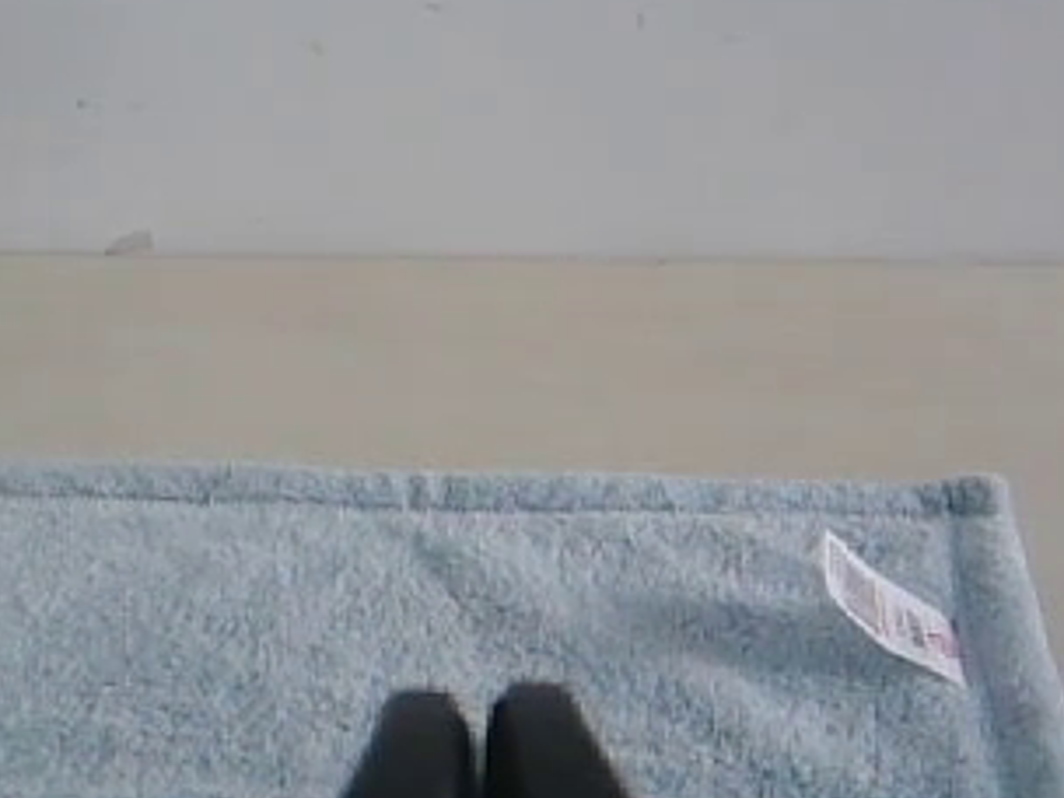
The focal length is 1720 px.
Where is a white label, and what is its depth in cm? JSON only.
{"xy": [890, 614], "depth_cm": 47.4}
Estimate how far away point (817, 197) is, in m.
0.676
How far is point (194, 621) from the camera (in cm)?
48.5
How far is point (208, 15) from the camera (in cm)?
66.5
